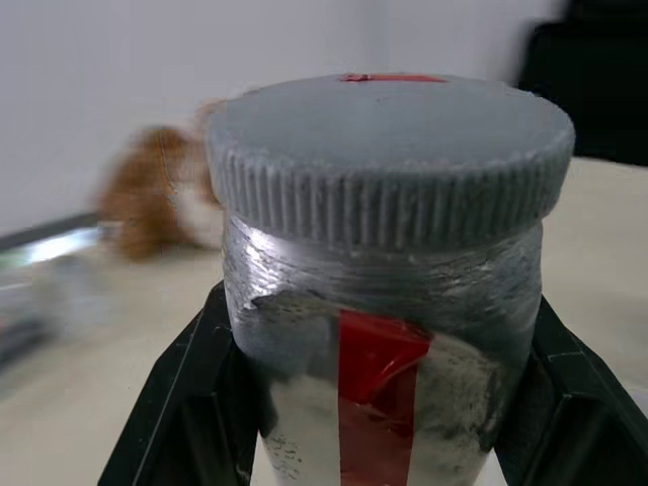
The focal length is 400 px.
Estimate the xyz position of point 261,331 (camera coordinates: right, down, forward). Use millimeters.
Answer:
(-9, 13, 60)

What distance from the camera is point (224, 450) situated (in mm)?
64

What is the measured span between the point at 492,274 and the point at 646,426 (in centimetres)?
3.0

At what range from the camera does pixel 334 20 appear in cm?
72.7

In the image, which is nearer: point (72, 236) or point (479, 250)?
point (479, 250)

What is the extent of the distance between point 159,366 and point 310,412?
0.025 metres

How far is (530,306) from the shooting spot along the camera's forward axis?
0.060 meters

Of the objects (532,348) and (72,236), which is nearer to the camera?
(532,348)

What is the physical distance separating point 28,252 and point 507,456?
0.546 metres

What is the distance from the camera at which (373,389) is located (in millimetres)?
57

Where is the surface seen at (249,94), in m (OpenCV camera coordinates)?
(-0.013, -0.026, 0.069)

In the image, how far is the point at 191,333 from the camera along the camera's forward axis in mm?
68

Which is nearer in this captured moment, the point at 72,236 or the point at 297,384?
the point at 297,384

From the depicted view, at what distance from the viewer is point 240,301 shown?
0.061m

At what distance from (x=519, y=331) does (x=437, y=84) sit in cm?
4.4

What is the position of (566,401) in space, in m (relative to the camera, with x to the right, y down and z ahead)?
(0.035, 0.023, 0.057)

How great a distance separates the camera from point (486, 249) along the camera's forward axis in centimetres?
5.3

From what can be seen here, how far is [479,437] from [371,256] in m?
0.039

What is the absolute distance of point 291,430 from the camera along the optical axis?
67 millimetres

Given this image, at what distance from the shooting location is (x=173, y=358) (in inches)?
2.50
